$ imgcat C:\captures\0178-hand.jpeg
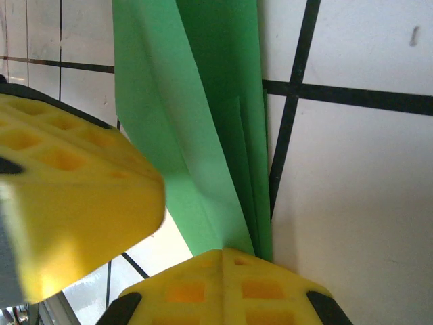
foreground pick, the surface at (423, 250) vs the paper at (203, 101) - The surface at (423, 250)
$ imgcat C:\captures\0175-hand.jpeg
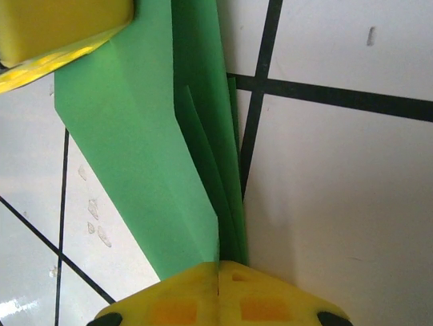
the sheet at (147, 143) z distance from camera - 111mm
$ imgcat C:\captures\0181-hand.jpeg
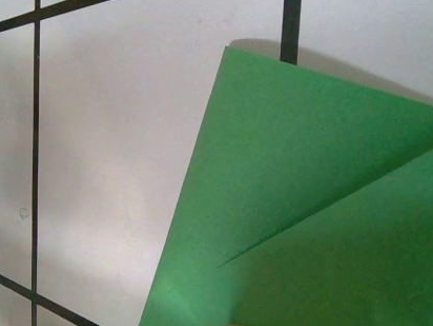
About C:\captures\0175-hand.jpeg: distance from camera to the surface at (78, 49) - 100mm
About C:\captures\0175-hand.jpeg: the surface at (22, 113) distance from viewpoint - 181mm
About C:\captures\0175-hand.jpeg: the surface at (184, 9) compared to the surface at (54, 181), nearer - The surface at (184, 9)
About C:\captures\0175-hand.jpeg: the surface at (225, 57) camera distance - 91mm
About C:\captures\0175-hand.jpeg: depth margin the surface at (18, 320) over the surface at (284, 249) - 128mm
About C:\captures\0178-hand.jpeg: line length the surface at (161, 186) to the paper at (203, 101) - 30mm
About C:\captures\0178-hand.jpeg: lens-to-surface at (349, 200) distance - 67mm
